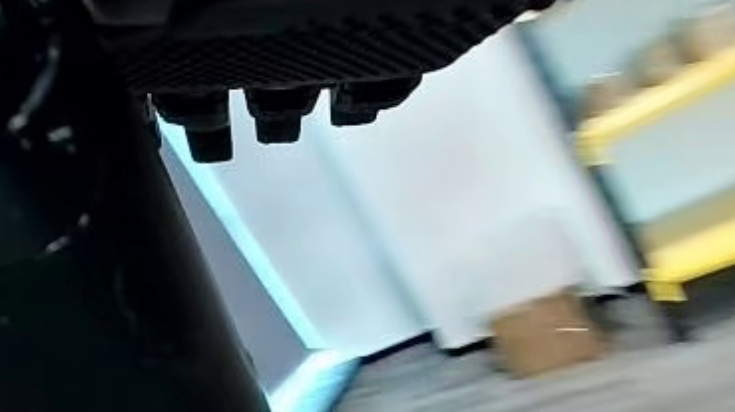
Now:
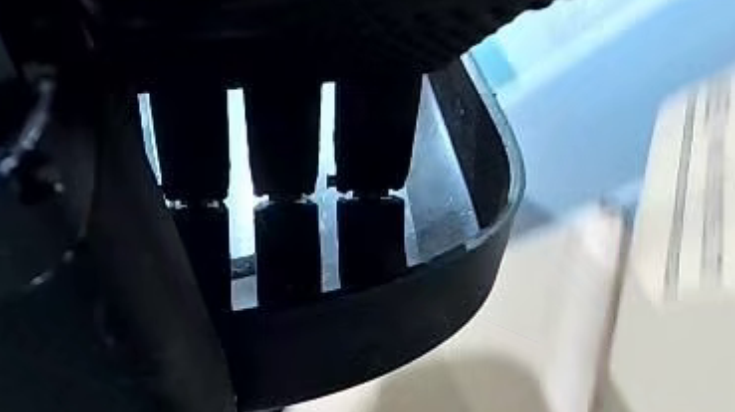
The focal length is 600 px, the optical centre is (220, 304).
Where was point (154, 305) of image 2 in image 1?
on the gripper
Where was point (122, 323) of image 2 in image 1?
on the gripper
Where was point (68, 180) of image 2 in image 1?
on the gripper
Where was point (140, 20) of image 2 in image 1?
on the gripper
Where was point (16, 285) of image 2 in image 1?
on the gripper
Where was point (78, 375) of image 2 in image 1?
on the gripper
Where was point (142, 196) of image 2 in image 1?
on the gripper
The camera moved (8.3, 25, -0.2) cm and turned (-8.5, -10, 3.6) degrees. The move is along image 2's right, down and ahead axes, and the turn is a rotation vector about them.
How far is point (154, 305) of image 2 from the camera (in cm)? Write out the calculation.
Match in image 1: it moves with the camera, so can't triangulate
Depth by eye ≈ 6.5 cm
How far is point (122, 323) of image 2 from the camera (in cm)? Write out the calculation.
Match in image 1: it moves with the camera, so can't triangulate
Depth by eye ≈ 6.2 cm
